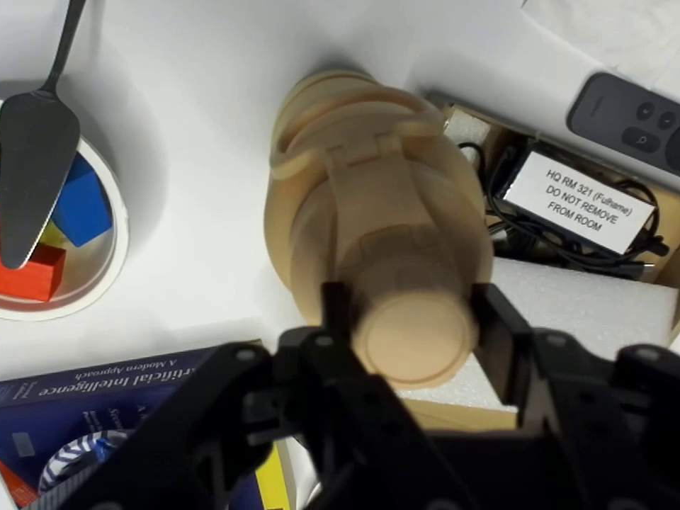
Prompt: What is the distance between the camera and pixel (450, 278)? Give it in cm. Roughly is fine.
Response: I'd estimate 15 centimeters.

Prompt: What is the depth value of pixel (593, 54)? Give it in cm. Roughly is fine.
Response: Estimated at 38 centimeters.

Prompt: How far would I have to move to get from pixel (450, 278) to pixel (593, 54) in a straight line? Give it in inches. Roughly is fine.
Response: Just about 12 inches.

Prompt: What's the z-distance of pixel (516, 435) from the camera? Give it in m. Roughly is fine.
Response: 0.10 meters from the camera.

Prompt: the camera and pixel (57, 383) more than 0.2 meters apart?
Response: Yes.

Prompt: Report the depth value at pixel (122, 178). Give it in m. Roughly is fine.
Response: 0.38 meters from the camera.

